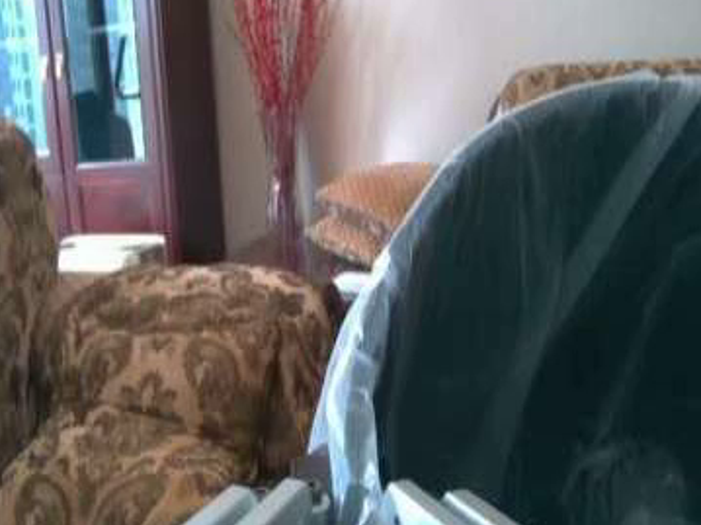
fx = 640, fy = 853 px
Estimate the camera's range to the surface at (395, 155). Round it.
It's about 8 ft away.
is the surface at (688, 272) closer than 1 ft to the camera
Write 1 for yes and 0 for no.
1
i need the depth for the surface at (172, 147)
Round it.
The surface at (172, 147) sits about 8 ft away.
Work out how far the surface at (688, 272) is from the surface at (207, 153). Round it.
About 8 ft.
